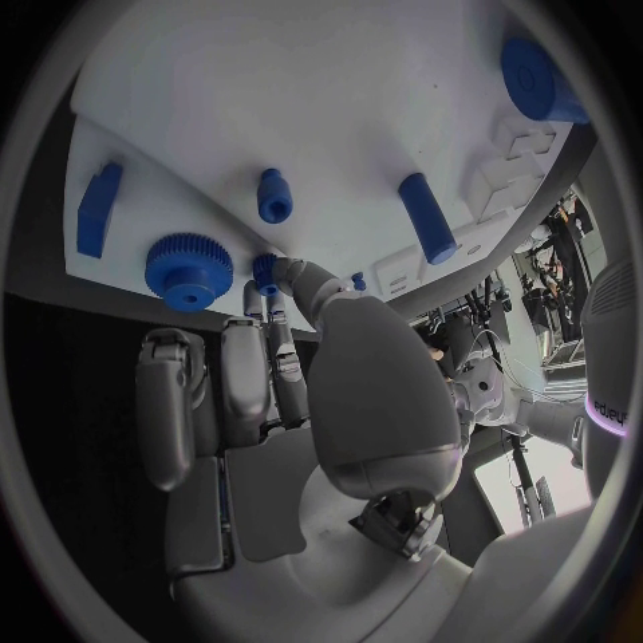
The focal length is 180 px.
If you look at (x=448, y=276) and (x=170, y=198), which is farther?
(x=448, y=276)

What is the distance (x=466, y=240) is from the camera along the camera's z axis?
16.0cm

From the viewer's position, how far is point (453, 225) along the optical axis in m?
0.145

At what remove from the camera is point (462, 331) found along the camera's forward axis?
1.216 m

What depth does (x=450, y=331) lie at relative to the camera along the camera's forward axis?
4.246ft

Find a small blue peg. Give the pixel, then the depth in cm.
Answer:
(265, 272), 12.3 cm

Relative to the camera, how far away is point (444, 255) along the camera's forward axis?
7.1 cm

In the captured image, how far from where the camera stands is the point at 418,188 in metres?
0.072

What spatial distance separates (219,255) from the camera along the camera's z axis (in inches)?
3.82

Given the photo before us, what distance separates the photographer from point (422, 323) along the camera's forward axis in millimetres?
1593

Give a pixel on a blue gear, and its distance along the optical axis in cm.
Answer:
(188, 267), 8.9 cm

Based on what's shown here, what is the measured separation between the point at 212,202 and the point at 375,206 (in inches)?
3.44

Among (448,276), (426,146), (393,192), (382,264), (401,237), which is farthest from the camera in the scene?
(448,276)

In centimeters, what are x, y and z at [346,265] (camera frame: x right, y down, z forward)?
(2.8, -4.3, 17.0)

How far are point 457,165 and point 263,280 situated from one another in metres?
0.150

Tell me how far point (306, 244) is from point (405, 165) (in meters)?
0.066

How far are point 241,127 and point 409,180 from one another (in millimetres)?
78

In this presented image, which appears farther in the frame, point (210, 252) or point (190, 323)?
point (190, 323)

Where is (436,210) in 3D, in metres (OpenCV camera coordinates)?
(0.057, -0.042, 0.069)
